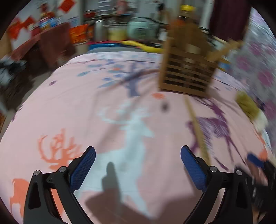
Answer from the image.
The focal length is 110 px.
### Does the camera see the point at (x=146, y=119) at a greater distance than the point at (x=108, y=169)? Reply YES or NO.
YES

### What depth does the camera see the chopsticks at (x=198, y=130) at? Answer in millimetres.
Approximately 190 mm

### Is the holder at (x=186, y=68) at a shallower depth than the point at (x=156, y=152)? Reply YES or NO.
NO

